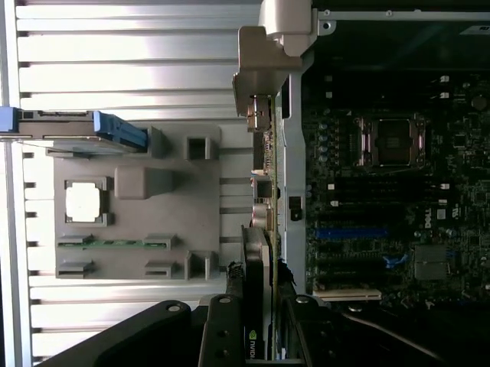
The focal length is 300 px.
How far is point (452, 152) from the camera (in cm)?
39.2
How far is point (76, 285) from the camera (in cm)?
40.7
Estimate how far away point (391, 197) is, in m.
0.390
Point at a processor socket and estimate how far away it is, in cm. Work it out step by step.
Location: (392, 139)
Opposite edges: (360, 141), (424, 141)
Span in the image = 424 - 360 = 64 px
Real span ~ 8.4 cm
Depth = focal length * real span / span in the image = 300 * 8.4 / 64 = 39.4 cm
